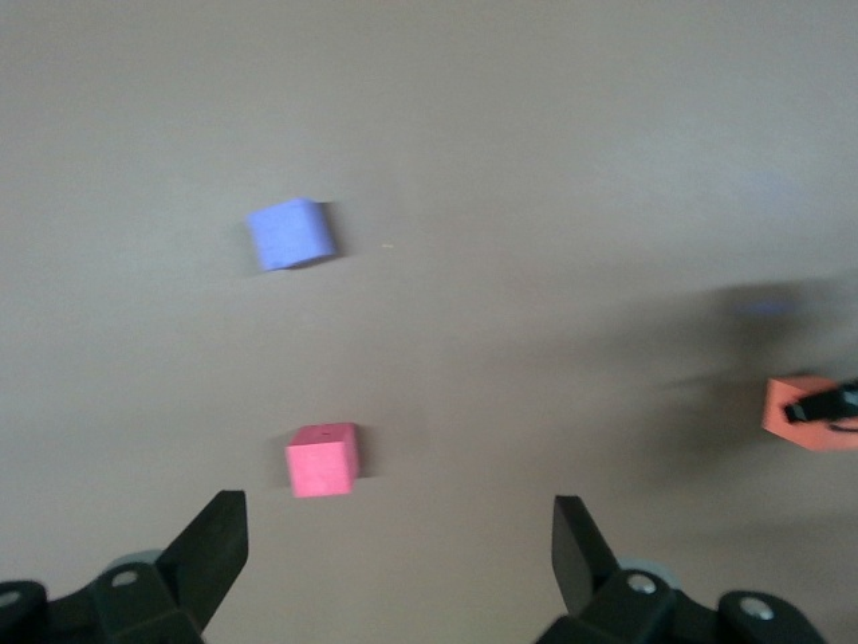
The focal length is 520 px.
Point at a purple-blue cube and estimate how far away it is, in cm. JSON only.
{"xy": [290, 231], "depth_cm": 51.3}
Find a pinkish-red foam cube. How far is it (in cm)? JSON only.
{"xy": [323, 450], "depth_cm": 54.8}
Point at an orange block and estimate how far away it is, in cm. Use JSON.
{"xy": [818, 436], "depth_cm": 54.2}
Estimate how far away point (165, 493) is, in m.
0.619
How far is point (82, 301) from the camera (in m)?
0.582
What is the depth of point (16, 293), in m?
0.581
